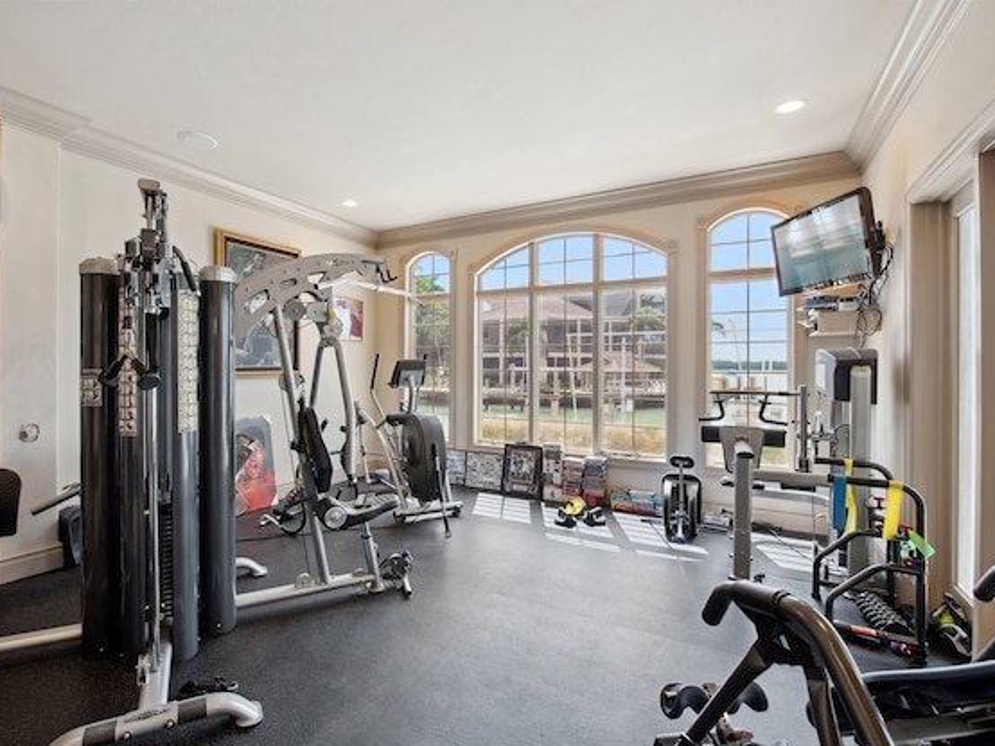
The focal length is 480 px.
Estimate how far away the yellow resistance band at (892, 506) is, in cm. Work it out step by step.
Opposite edges: (896, 480), (889, 540)
Physical size ≈ 29.1 cm
Apparent size = √((896 − 889)² + (540 − 480)²) = 60 px
Depth = focal length × physical size / apparent size = 480 × 29.1 / 60 = 232.8 cm
